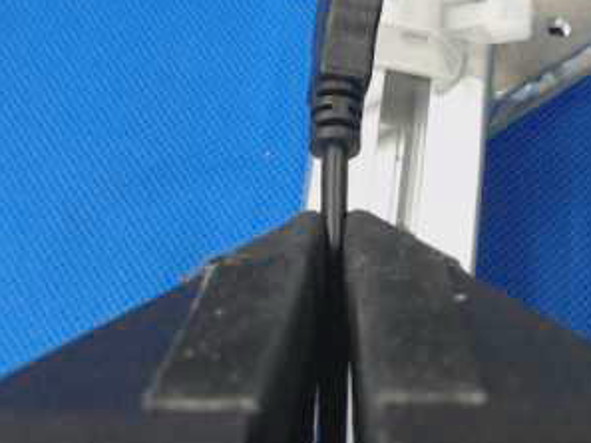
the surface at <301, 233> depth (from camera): 143 mm
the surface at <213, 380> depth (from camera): 100 mm
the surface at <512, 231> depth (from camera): 236 mm
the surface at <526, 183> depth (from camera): 241 mm
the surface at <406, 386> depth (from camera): 99 mm
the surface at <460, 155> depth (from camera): 211 mm
